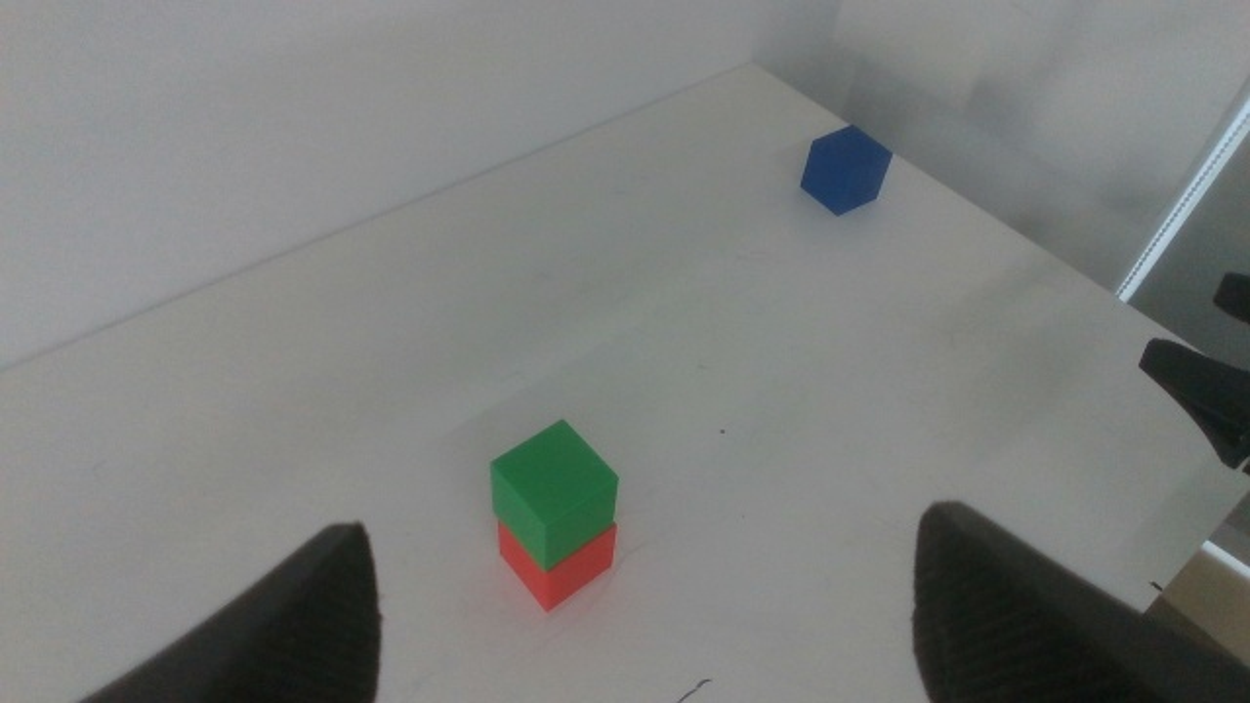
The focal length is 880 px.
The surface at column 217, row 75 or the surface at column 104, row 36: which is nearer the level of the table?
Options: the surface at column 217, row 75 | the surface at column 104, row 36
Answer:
the surface at column 217, row 75
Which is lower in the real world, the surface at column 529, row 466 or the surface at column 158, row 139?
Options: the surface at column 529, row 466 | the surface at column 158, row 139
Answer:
the surface at column 529, row 466
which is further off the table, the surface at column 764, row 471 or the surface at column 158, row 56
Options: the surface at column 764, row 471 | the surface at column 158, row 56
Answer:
the surface at column 158, row 56
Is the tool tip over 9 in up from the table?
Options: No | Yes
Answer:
Yes
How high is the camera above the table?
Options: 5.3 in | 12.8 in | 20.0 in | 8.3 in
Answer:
20.0 in
